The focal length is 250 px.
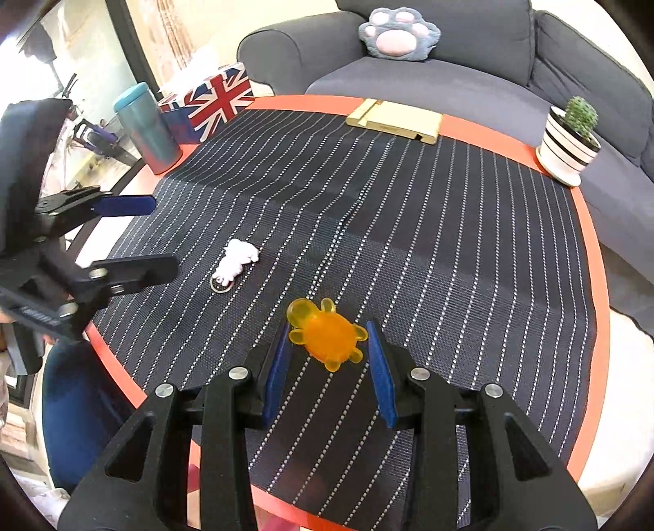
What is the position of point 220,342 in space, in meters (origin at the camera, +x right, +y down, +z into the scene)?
(-0.085, 0.063, 0.184)

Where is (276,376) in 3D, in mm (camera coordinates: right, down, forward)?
(-18, 40, 83)

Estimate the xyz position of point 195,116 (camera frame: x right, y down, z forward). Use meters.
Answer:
(-0.217, -0.244, 0.321)

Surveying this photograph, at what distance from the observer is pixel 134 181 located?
0.347m

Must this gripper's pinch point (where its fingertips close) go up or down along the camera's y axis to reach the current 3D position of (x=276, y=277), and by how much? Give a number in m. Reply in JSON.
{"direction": "up", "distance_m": 0.026}

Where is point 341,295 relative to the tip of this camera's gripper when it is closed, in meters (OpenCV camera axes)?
(0.011, -0.013, 0.064)

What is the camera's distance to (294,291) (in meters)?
0.199

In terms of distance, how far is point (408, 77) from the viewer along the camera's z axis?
51.3 centimetres

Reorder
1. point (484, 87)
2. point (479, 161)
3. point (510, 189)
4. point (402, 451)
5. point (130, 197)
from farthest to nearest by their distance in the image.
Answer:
point (484, 87), point (479, 161), point (510, 189), point (130, 197), point (402, 451)

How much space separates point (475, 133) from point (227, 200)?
1.178 feet

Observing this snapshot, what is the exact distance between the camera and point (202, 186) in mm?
275

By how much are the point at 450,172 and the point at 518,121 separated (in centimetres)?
39.6

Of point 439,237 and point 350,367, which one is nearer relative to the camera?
point 350,367

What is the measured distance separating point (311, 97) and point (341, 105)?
77 mm

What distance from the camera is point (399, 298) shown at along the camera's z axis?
18.6 cm

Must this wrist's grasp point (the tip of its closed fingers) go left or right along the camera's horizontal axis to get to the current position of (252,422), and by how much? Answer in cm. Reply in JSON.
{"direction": "left", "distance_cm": 2.4}

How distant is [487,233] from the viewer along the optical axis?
20.6 centimetres

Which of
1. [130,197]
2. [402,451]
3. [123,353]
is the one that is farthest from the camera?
[123,353]

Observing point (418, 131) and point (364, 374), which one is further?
point (418, 131)

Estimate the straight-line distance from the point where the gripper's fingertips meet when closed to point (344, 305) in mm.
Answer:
61

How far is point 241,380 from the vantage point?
0.242 feet

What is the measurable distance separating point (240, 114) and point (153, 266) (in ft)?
1.347

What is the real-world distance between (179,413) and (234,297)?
0.148m

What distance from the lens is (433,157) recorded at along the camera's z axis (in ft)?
0.877

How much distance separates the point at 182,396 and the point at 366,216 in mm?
204

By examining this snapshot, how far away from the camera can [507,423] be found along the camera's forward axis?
1.97 inches

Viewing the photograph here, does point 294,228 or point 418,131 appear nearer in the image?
point 294,228
